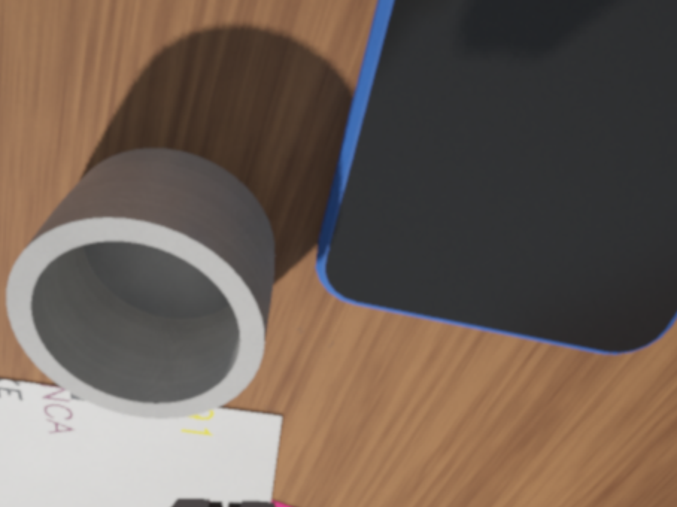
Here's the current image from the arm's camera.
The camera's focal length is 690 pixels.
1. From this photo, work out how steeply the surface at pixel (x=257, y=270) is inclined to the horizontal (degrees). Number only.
89
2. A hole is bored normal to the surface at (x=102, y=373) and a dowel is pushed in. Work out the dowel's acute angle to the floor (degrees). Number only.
0
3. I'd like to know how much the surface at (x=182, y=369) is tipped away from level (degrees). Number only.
89
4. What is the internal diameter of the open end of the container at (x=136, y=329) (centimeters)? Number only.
3.9
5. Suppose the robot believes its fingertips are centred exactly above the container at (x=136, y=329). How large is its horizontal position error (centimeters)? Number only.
2.3
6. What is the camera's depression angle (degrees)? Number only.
56
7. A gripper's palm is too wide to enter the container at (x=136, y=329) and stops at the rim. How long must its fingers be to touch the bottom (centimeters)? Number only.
2.6
